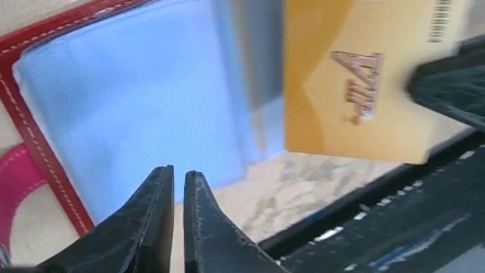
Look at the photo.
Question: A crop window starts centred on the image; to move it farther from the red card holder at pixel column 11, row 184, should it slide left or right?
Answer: right

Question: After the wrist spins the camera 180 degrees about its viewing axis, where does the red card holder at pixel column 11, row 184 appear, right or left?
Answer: right

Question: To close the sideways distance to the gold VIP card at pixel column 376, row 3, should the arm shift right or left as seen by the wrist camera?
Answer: right

